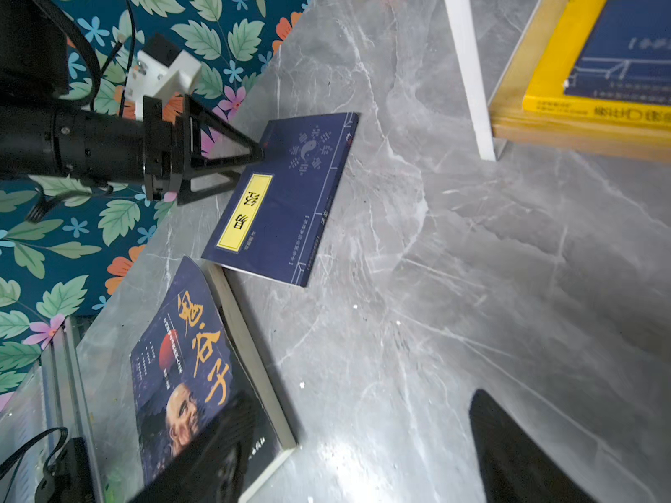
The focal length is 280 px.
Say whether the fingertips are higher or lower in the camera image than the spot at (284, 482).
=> higher
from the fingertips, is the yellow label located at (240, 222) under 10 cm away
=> no
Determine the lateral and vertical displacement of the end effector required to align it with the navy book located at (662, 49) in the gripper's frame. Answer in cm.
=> right by 14.3 cm, then up by 10.4 cm
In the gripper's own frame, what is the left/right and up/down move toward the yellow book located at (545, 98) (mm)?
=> right by 115 mm, then up by 83 mm
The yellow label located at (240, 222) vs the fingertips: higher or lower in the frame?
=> higher
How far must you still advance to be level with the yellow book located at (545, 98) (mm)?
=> ~127 mm
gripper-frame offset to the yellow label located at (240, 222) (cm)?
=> left by 12.7 cm, then down by 3.6 cm, then forward by 23.2 cm
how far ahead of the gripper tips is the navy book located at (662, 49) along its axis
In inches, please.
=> ~3.6 in
